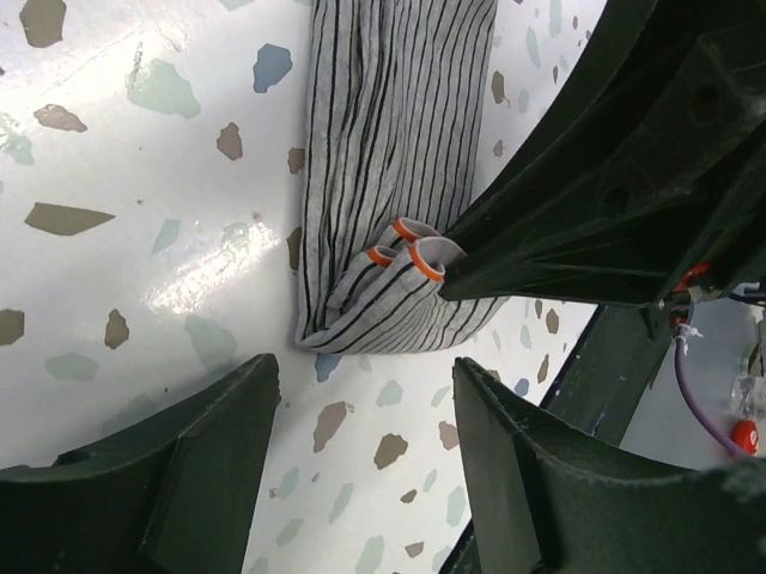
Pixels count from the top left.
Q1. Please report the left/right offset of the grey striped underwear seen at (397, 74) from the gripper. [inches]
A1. 0.5 in right

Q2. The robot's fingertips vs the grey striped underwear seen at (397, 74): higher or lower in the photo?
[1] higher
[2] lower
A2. [2]

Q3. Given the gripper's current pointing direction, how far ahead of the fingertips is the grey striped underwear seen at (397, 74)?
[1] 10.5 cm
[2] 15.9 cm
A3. [1]

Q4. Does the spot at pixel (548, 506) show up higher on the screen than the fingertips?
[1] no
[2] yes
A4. [1]

